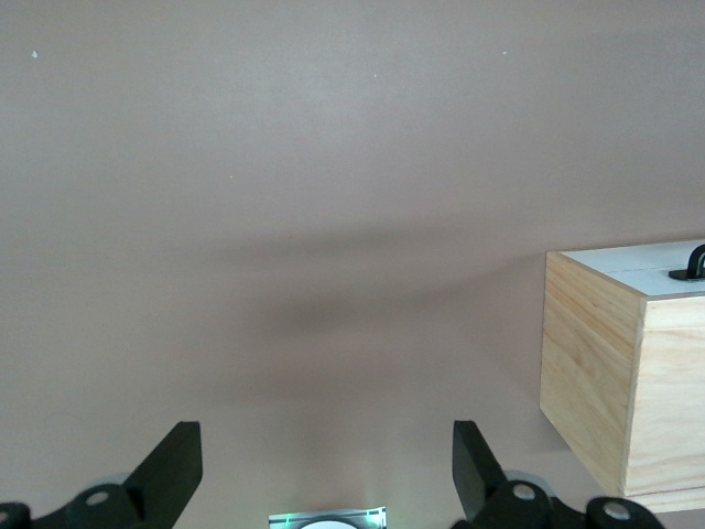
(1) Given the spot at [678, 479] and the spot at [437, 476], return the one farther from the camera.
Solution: the spot at [437, 476]
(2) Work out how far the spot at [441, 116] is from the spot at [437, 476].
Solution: 56.0 cm
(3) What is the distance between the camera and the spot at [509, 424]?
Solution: 67.7 cm
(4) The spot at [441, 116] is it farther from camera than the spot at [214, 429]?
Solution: nope
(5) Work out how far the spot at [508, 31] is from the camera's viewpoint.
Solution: 51.5 cm
